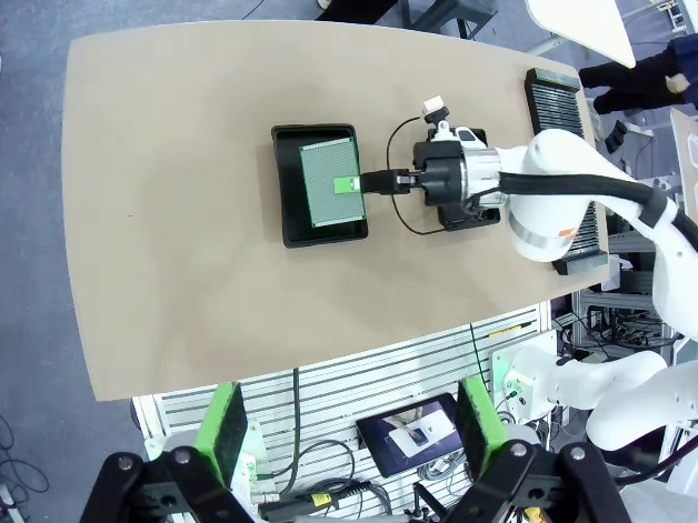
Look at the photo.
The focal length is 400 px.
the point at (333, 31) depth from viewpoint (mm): 647
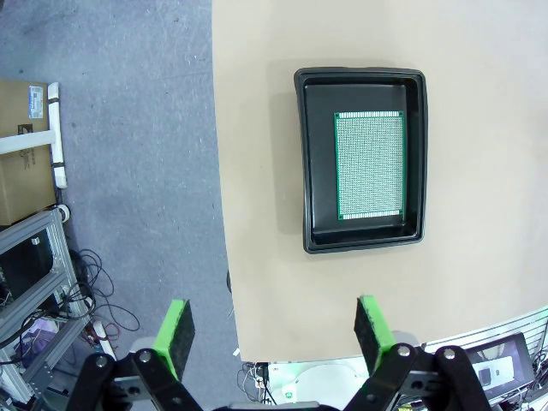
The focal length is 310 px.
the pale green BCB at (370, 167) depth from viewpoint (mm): 329
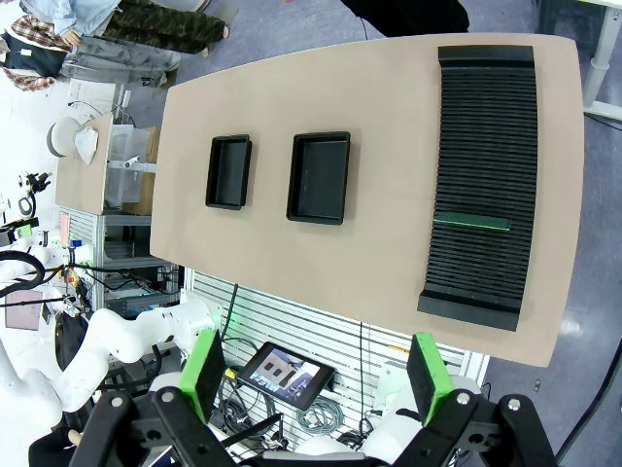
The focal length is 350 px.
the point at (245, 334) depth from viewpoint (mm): 1079
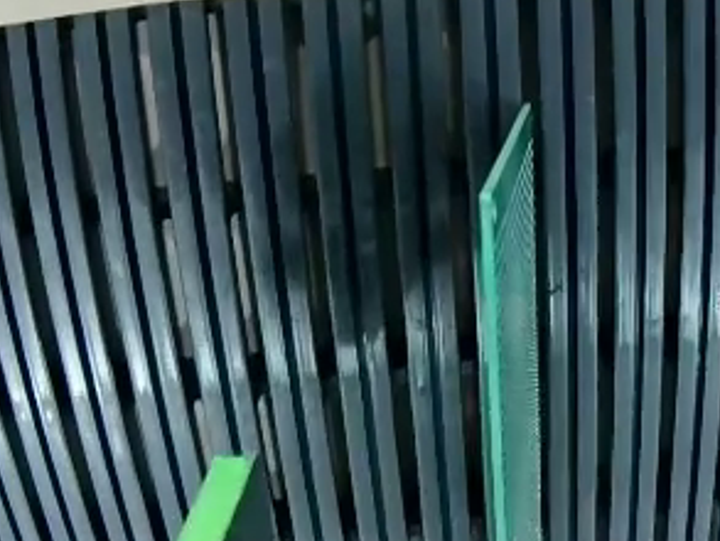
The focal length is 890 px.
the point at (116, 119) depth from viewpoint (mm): 182
